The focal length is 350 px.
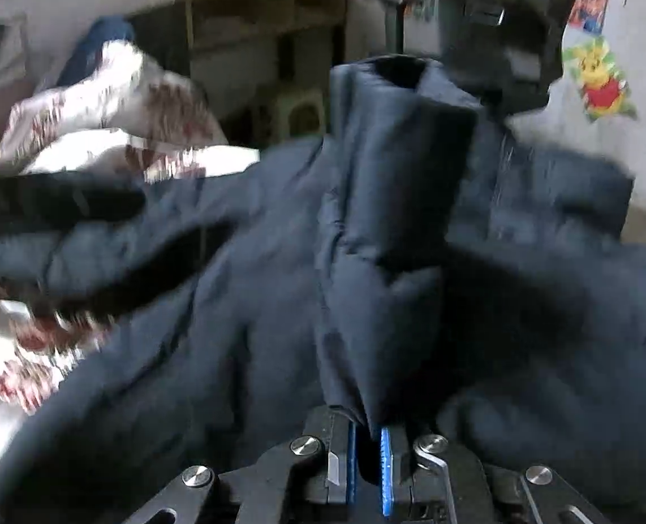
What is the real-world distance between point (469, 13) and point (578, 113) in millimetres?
1101

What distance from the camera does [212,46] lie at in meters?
0.693

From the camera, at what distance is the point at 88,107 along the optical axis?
0.398m

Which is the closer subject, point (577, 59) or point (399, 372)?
point (399, 372)

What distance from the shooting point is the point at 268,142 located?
1.388 meters

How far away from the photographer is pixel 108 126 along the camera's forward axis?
0.408m

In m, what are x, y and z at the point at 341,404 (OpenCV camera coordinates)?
(0.005, 0.042, 0.098)

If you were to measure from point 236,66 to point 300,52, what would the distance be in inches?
16.90

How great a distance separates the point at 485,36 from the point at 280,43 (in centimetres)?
127.9

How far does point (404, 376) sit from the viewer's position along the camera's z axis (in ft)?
0.308

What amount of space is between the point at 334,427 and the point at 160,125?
0.519 m

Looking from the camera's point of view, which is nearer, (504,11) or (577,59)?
(504,11)

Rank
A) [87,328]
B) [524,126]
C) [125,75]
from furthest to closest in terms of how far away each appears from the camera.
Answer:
1. [524,126]
2. [125,75]
3. [87,328]

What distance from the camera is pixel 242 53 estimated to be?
1.335 m

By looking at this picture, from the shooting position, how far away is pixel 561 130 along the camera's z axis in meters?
1.297

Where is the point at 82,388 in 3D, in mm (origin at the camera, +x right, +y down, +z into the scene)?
(-124, 60, 136)

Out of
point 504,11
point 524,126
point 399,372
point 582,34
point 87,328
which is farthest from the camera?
point 524,126

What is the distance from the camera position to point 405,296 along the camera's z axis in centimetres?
9.3

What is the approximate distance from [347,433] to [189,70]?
0.811m

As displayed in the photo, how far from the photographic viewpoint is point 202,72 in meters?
1.176

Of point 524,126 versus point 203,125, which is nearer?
point 203,125

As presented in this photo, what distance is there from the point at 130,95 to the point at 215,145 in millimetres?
179

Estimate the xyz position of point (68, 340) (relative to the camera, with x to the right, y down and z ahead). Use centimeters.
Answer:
(-17.2, 4.7, 18.2)
